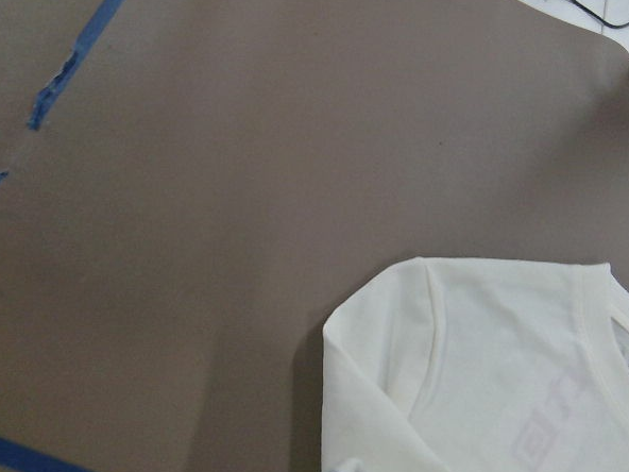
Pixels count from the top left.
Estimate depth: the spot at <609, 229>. 33.7 centimetres.
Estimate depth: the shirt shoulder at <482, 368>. 28.2 centimetres.
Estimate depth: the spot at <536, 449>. 27.3 centimetres.
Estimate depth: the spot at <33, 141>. 26.3 centimetres.
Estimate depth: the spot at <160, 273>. 25.6 centimetres.
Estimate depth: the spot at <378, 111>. 32.4 centimetres.
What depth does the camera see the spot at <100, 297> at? Looks like 24.6 centimetres.
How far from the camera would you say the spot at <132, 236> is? 25.9 centimetres from the camera.
